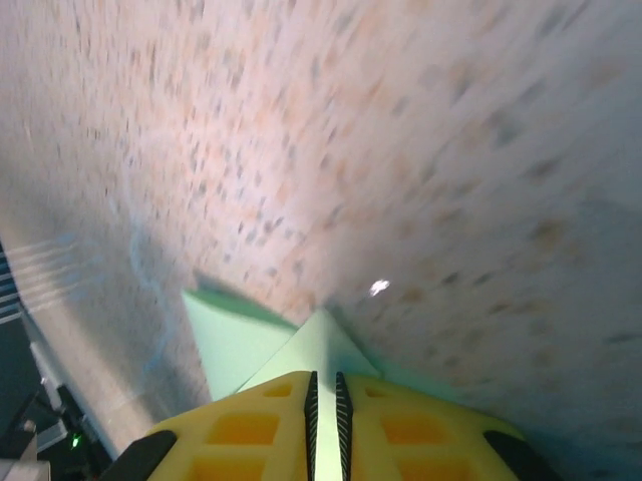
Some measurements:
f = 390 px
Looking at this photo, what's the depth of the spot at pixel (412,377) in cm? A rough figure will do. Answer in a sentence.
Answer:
The spot at pixel (412,377) sits 8 cm from the camera.
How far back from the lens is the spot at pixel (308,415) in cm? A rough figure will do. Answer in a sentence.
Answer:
The depth of the spot at pixel (308,415) is 8 cm.
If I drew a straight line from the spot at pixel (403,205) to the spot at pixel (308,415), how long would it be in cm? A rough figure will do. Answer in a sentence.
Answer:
The segment joining the spot at pixel (403,205) and the spot at pixel (308,415) has a length of 4 cm.
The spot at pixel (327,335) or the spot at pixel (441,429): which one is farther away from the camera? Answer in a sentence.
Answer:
Of the spot at pixel (327,335) and the spot at pixel (441,429), the more remote from the camera is the spot at pixel (327,335).
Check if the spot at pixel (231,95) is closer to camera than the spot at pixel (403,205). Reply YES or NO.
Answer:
NO
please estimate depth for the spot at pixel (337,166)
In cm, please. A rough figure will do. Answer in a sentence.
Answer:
Relative to the camera, the spot at pixel (337,166) sits at a depth of 7 cm.
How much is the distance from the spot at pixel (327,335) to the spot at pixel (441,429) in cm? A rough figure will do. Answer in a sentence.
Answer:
The vector from the spot at pixel (327,335) to the spot at pixel (441,429) has a length of 3 cm.
